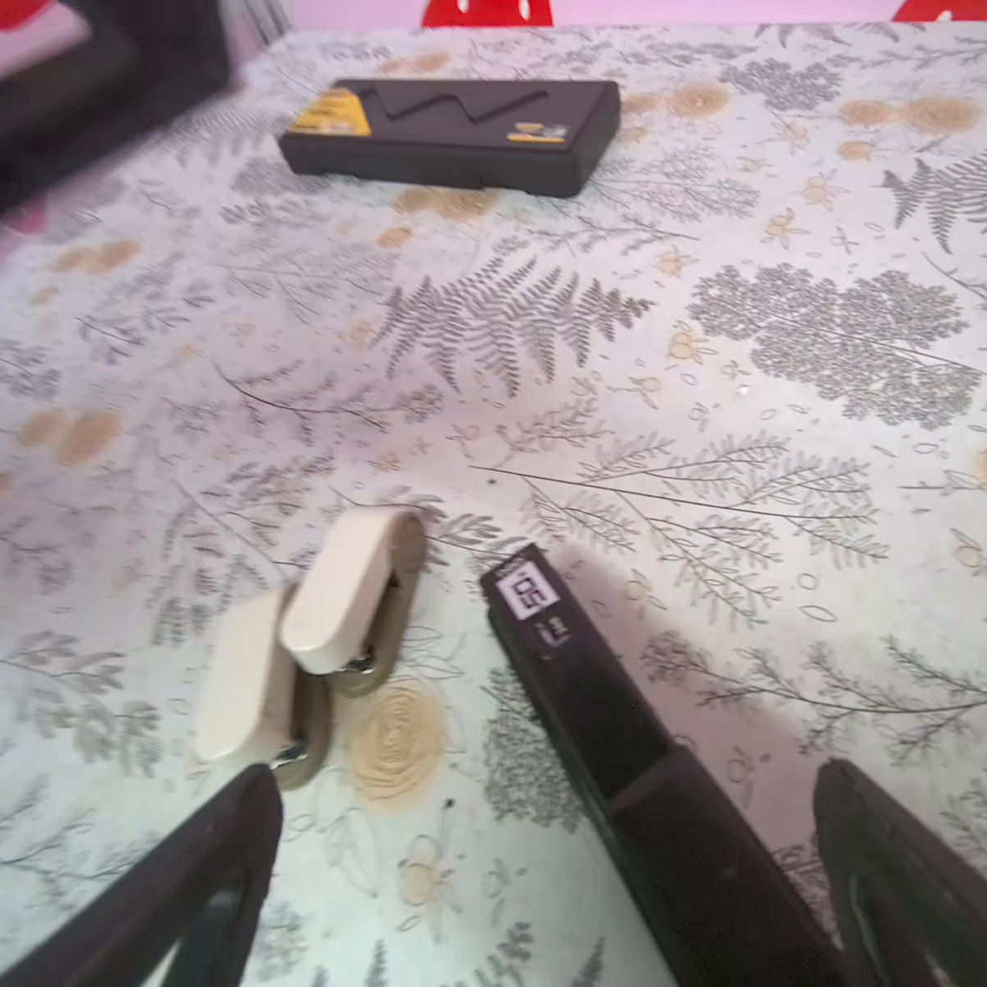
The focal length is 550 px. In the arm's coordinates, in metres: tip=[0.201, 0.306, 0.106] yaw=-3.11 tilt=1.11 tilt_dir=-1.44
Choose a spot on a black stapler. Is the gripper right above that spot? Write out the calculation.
Black stapler: at (567, 683)
Going straight down, the gripper lands at: (604, 845)
Offset right in the picture ≈ -0.003 m
Offset up in the picture ≈ 0.034 m
Picture right, in the arm's axes = (cos(yaw), sin(yaw)) = (cos(-3.11), sin(-3.11)) = (-1.000, -0.032)
Picture up, in the arm's axes = (-sin(yaw), cos(yaw)) = (0.032, -1.000)
Move = offset right * picture right + offset up * picture up = -0.003 * (-1.000, -0.032) + 0.034 * (0.032, -1.000) = (0.004, -0.034) m
New position = tip + move = (0.201, 0.306) + (0.004, -0.034) = (0.205, 0.272) m
Length of the move = sqrt(0.004^2 + (-0.034)^2) = 0.034 m
Lined up (within 0.02 m)? 0.034 >= 0.02, so no
